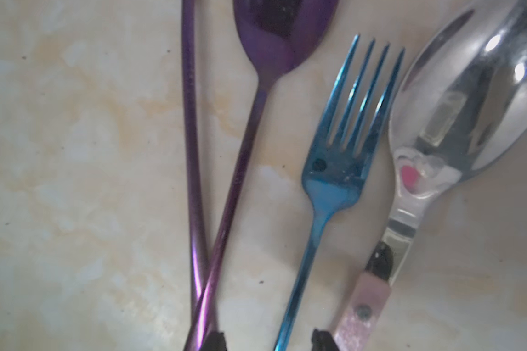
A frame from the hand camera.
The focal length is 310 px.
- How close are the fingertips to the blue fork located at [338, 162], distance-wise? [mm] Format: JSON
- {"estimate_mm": 54}
